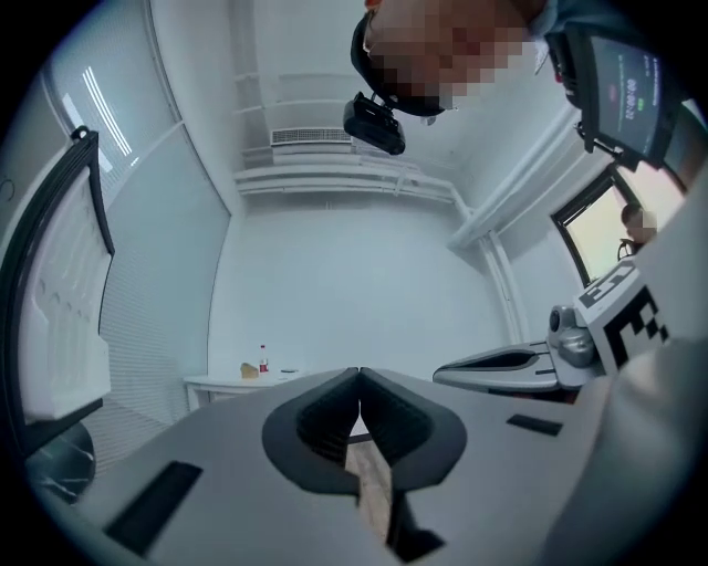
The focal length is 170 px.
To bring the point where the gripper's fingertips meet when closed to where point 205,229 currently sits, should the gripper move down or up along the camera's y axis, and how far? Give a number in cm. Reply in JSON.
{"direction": "up", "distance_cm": 52.0}

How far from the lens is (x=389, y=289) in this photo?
1.745 meters

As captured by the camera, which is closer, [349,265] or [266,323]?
[266,323]

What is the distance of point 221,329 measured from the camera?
121.7 cm

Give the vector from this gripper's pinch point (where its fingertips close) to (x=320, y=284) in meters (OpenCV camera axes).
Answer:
(-0.371, -0.041, 1.551)

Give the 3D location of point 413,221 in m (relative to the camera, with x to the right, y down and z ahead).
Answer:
(0.794, -0.865, 2.185)

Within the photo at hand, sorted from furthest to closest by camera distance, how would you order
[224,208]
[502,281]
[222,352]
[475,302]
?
[475,302], [502,281], [224,208], [222,352]

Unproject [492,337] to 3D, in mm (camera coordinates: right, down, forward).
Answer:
(1708, 681, 1694)

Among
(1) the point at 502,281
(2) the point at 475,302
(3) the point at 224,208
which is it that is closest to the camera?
(3) the point at 224,208

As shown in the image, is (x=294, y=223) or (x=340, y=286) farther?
(x=294, y=223)

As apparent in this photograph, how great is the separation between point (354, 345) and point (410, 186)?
6.755 ft

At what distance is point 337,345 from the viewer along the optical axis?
1.469 metres

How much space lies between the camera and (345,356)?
144.4 centimetres

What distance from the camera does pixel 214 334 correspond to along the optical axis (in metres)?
1.121

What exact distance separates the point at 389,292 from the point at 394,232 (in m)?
0.822

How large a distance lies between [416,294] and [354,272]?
28.24 inches

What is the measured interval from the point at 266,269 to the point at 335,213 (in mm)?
1100

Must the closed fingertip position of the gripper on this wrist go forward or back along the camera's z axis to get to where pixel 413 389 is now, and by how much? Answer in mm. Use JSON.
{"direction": "back", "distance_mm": 34}

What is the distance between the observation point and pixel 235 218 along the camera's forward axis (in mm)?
1589

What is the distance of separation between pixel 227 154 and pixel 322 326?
2.082 meters

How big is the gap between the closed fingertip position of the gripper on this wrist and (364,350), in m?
1.490

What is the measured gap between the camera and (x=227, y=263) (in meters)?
1.454

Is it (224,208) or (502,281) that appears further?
(502,281)

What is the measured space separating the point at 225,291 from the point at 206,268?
1.039ft

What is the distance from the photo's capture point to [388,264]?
185.7cm

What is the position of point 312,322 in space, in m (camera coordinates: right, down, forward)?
(-0.409, 0.364, 1.513)

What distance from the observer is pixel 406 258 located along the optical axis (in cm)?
192.6
